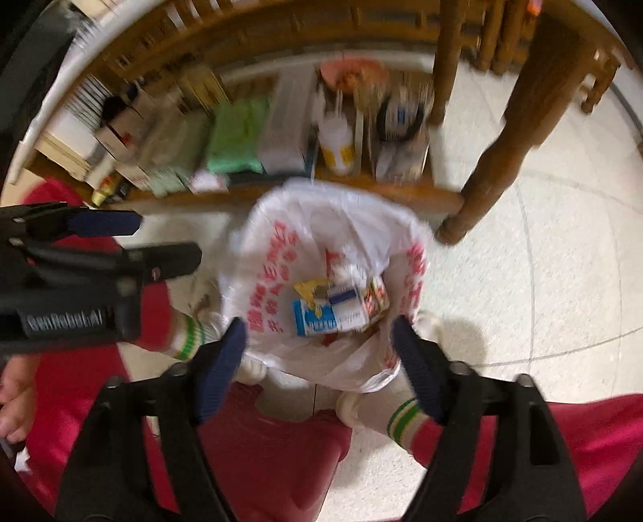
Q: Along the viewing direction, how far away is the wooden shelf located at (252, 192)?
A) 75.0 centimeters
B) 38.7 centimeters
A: B) 38.7 centimeters
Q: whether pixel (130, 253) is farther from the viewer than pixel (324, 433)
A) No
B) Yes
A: A) No
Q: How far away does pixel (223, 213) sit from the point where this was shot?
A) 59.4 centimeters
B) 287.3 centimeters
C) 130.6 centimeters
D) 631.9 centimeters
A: A) 59.4 centimeters
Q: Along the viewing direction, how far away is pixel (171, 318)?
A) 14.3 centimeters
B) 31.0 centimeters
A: B) 31.0 centimeters
